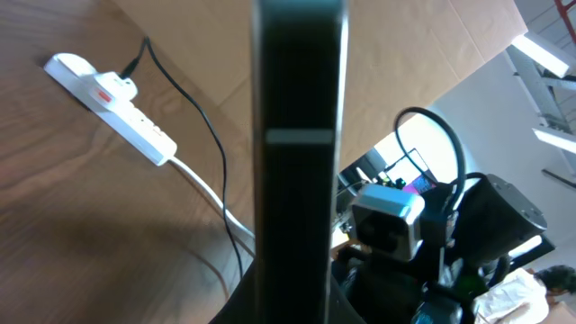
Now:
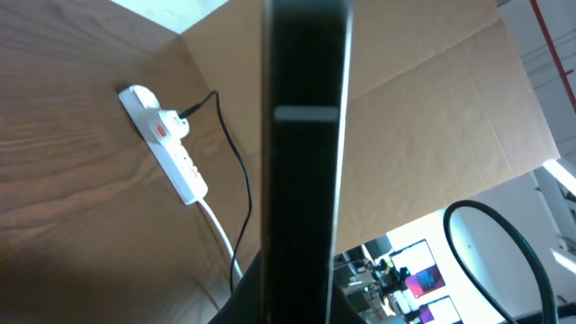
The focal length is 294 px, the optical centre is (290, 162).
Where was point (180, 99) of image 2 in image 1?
[123, 61]
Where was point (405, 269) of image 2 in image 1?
[400, 180]
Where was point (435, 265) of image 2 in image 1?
[427, 169]
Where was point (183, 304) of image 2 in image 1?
[178, 256]
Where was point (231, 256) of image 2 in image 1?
[221, 205]
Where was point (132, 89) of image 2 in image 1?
[57, 58]
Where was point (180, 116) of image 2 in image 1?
[121, 76]
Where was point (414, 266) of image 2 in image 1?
[409, 176]
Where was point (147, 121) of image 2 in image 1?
[85, 89]
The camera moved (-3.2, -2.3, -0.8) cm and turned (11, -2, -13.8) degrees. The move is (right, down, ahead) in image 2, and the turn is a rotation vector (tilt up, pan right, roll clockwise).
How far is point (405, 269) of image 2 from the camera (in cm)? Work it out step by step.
In image 1: (400, 180)
Lens distortion: small
Without the rotation = (400, 180) rotated by (-11, 2, 13.8) degrees = (402, 267)
Shift in x = 402 − 405 = -3 px, too small to triangulate
Estimated depth ≈ 200.4 cm
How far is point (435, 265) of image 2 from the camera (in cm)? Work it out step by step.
In image 1: (427, 169)
Lens distortion: small
Without the rotation = (427, 169) rotated by (-11, 2, 13.8) degrees = (432, 262)
Shift in x = 432 − 435 = -3 px, too small to triangulate
Estimated depth ≈ 244.2 cm
